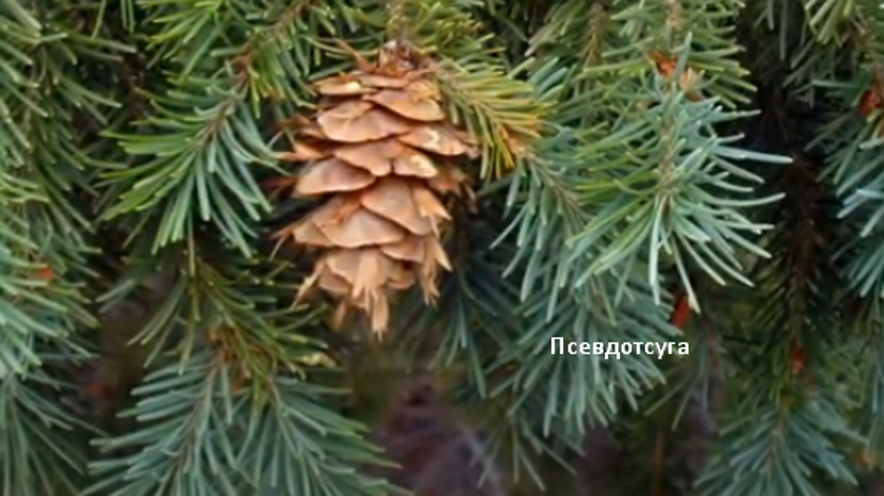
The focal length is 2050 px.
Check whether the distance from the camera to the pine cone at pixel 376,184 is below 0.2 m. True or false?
false
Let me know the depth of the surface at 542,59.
0.494 m
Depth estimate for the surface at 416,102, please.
0.457 m
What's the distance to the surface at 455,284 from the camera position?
0.520 m
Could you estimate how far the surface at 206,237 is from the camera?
0.495 m
